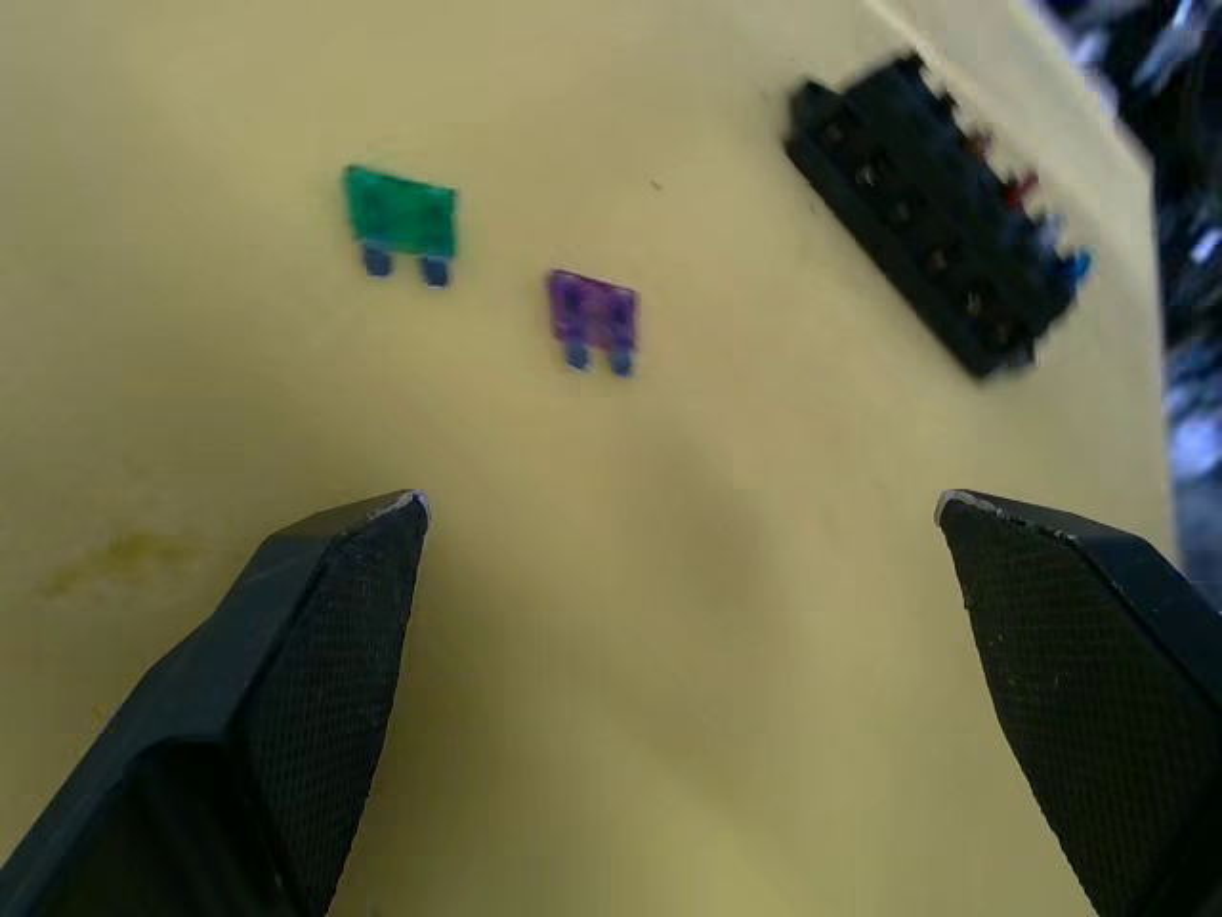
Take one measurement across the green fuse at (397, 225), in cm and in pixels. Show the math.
Real span ≈ 1.8 cm
Edge pixels: (348, 217), (455, 236)
Span in pixels = sqrt((455 - 348)^2 + (236 - 217)^2) = 109 px
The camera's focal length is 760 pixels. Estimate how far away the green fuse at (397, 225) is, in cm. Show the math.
Depth = focal length * real span / span in pixels = 760 * 1.8 / 109 = 12.6 cm
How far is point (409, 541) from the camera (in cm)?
9.2
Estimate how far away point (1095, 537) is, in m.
0.073
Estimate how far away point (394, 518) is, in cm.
8.8
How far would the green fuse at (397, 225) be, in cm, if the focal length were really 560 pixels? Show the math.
Depth = focal length * real span / span in pixels = 560 * 1.8 / 109 = 9.2 cm
